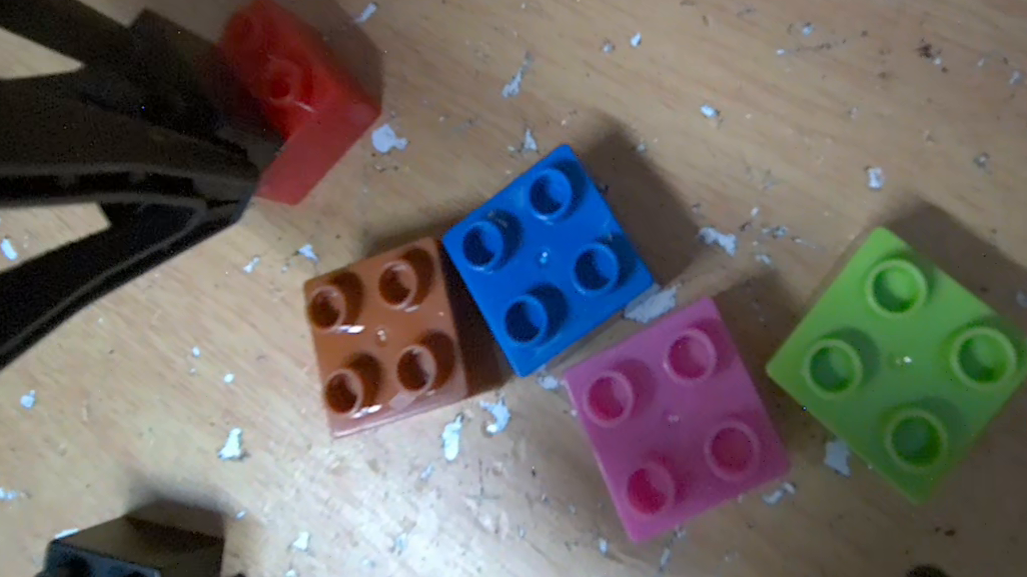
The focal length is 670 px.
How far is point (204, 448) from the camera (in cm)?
16.5
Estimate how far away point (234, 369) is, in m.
0.166
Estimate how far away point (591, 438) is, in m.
0.123
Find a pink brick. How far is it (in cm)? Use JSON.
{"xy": [677, 416], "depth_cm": 12.1}
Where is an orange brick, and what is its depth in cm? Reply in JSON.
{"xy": [384, 341], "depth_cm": 13.5}
